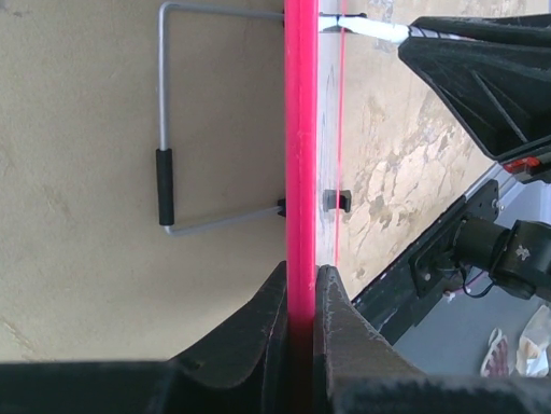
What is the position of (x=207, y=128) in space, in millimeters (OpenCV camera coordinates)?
(-47, -55, 331)

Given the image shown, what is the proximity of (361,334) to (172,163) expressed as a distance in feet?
0.839

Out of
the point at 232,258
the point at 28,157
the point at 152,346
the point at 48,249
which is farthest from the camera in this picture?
the point at 232,258

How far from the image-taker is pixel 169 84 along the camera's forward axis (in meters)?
0.305

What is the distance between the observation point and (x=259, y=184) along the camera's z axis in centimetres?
37.5

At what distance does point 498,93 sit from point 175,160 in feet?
0.685

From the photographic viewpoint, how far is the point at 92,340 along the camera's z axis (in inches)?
12.81

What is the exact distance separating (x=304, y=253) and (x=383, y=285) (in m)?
0.459

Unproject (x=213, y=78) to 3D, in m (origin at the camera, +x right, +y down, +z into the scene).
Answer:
(-0.042, -0.088, 0.322)

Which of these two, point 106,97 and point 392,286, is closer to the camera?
point 106,97

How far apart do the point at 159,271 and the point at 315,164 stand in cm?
27.2

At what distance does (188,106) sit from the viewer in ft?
1.041

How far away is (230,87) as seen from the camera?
333mm

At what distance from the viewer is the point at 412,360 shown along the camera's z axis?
2.068 feet

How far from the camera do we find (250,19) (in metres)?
0.326

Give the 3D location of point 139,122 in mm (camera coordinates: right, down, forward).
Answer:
(-84, -53, 301)

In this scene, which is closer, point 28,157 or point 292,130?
point 292,130

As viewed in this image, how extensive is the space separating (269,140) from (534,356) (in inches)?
32.20

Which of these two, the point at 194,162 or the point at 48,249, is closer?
the point at 48,249

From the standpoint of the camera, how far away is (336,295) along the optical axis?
112mm

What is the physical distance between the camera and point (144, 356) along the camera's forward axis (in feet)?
1.165

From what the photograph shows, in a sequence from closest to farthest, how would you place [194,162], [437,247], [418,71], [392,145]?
1. [418,71]
2. [194,162]
3. [392,145]
4. [437,247]

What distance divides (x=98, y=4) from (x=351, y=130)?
0.237 m
